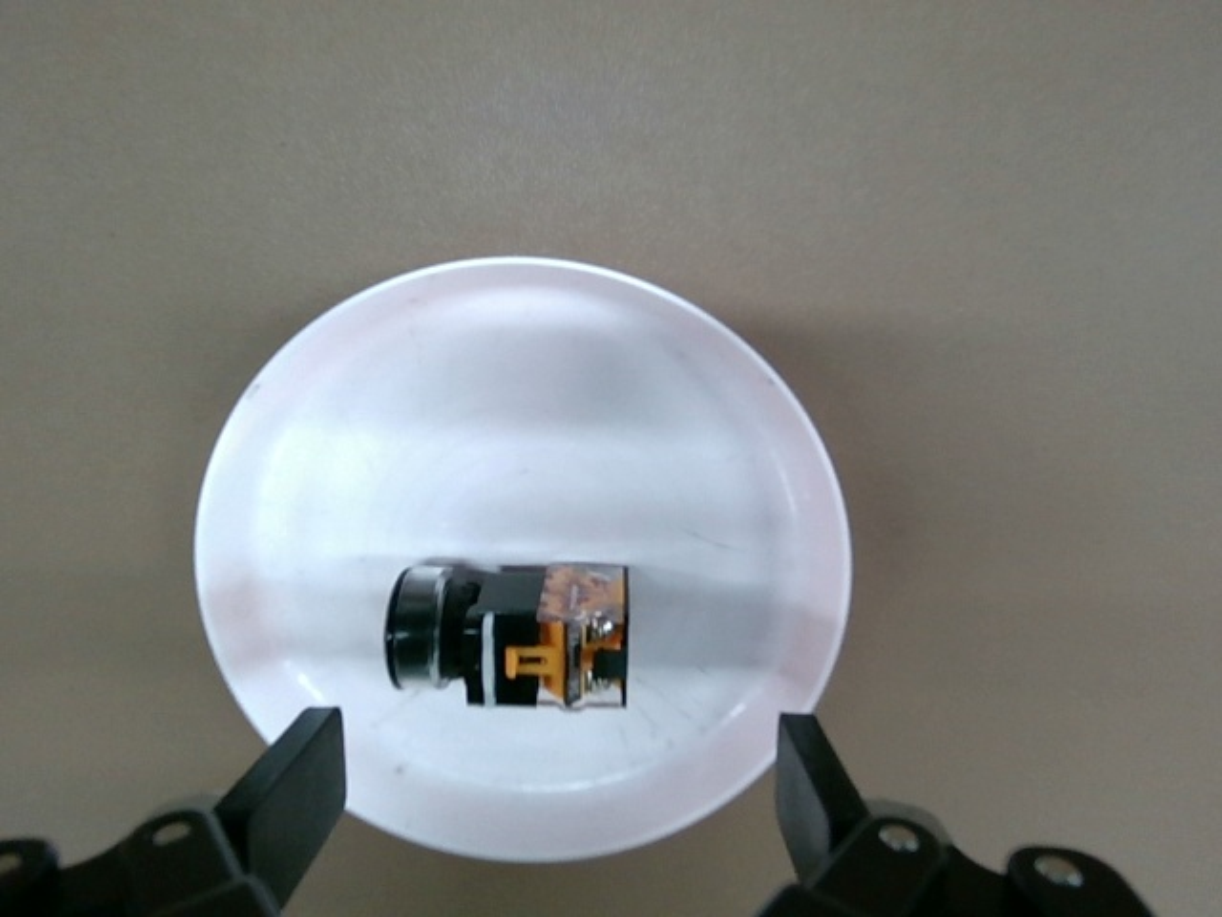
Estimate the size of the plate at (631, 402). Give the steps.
Actual size ≈ 18.1 cm
Opposite edges: (195, 559), (850, 559)
Size in pixels = 850 − 195 = 655 px
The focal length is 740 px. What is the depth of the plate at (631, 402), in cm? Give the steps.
Depth = focal length × actual size ÷ size in pixels = 740 × 18.1 ÷ 655 = 20.4 cm
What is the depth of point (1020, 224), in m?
0.202
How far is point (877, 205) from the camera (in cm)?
20.0
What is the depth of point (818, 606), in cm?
21.5
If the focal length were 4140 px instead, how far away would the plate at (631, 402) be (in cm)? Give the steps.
Depth = focal length × actual size ÷ size in pixels = 4140 × 18.1 ÷ 655 = 114.4 cm
